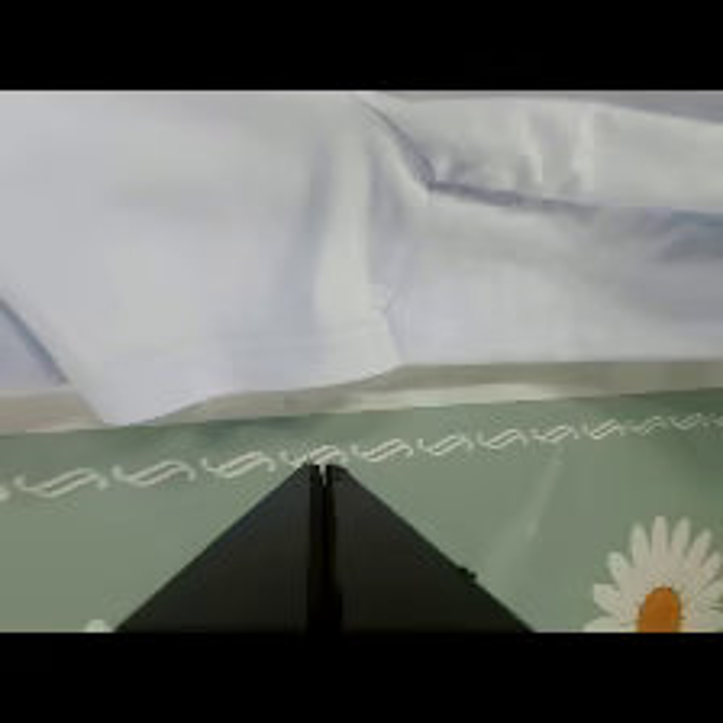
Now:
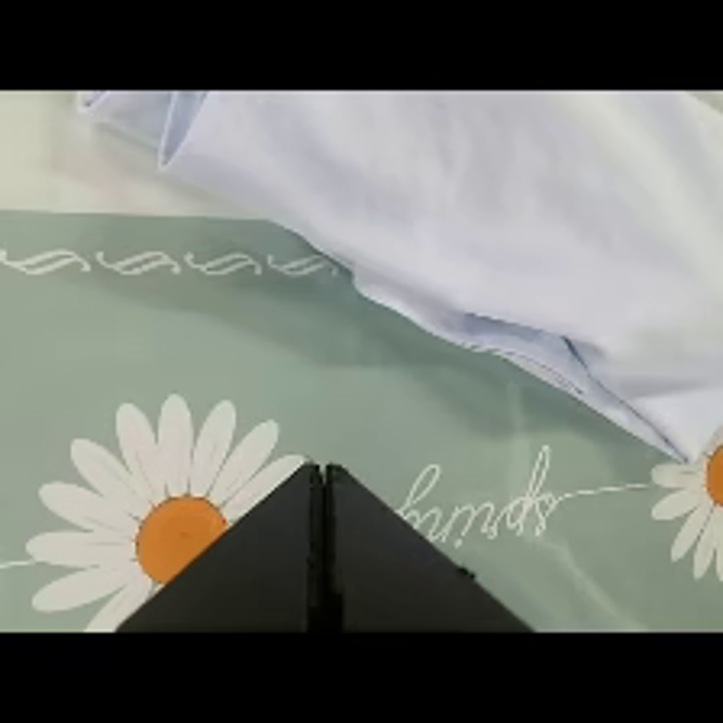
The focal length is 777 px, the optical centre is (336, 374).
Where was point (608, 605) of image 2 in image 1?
out of view
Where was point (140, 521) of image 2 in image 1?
out of view
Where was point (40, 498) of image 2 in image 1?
out of view
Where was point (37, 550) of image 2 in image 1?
out of view
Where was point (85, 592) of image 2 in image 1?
out of view
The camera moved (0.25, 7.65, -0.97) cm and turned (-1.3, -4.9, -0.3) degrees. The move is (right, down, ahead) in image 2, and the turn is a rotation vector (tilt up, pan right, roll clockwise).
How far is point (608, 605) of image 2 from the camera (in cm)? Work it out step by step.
Match in image 1: out of view, so can't triangulate
Estimated depth ≈ 40.8 cm
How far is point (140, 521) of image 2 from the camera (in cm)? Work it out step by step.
Match in image 1: out of view, so can't triangulate
Estimated depth ≈ 31.1 cm
